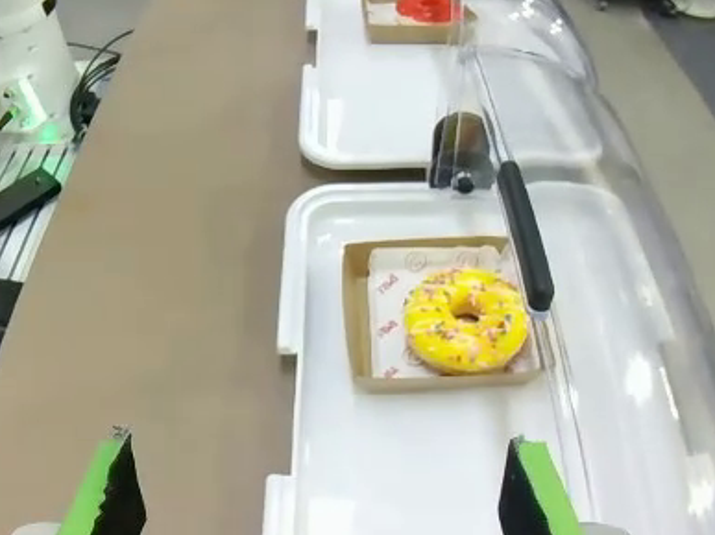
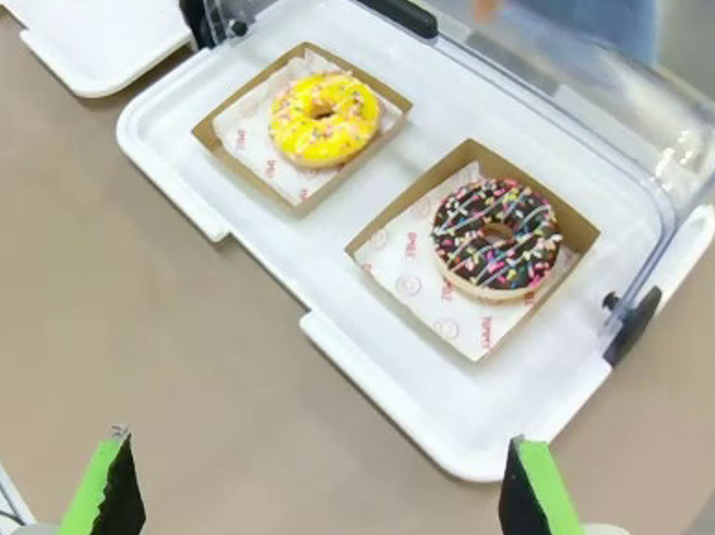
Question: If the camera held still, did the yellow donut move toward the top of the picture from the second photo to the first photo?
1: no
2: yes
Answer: 1

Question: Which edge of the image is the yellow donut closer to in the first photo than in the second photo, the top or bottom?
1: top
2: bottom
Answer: 2

